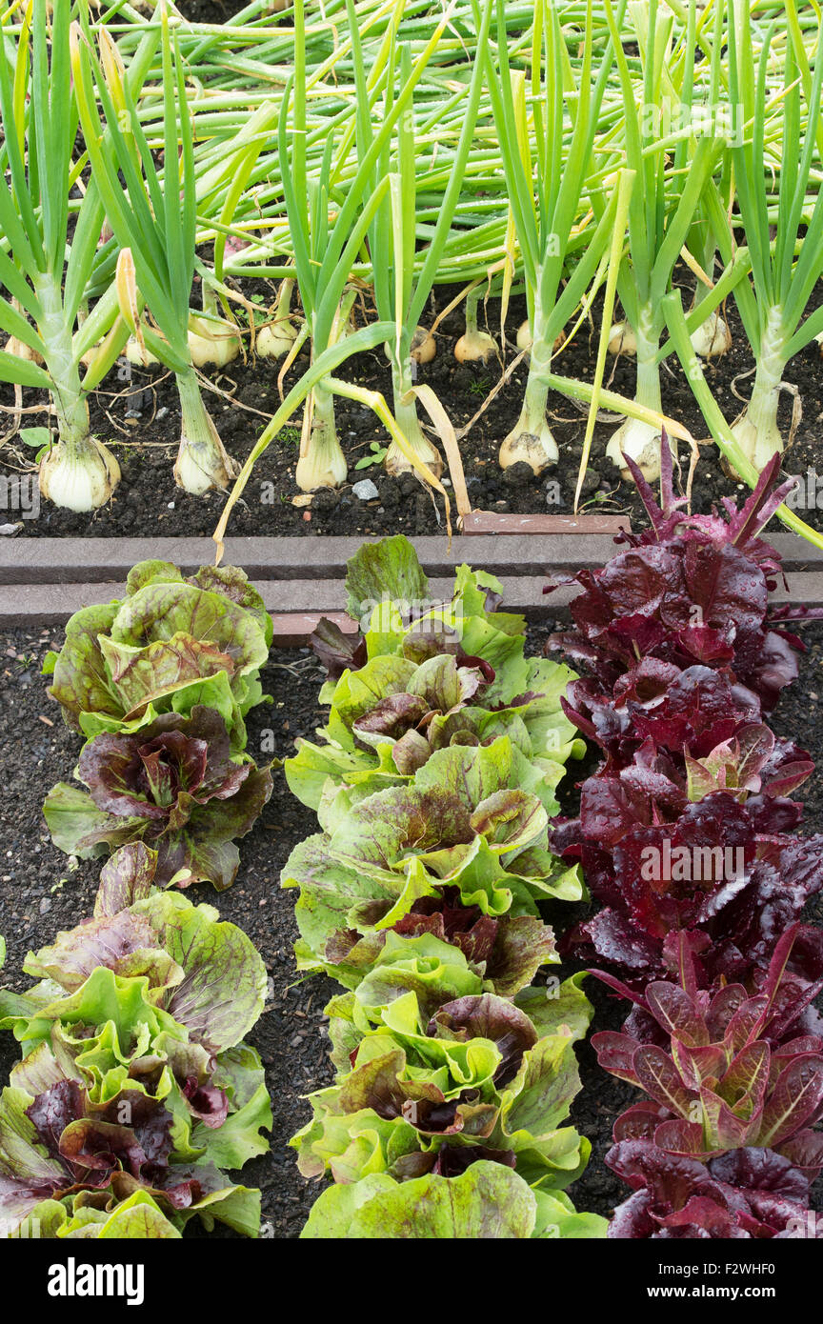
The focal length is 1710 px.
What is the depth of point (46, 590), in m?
2.03
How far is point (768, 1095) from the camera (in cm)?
143.0
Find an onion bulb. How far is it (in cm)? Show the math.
Position in the image: (200, 444)
Endpoints: (187, 372), (208, 490)
Apparent span = sqrt((208 - 187)^2 + (490 - 372)^2) = 120 px
Actual span: about 14.8 cm
Depth = focal length * actual span / apparent span = 1710 * 14.8 / 120 = 210.9 cm
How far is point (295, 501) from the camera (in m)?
2.13
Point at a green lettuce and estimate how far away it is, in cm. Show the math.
Position in the image: (449, 1209)
Endpoints: (311, 1212), (605, 1219)
Apparent span = sqrt((605 - 311)^2 + (1219 - 1212)^2) = 294 px
Actual span: about 23.7 cm
Depth = focal length * actual span / apparent span = 1710 * 23.7 / 294 = 137.8 cm
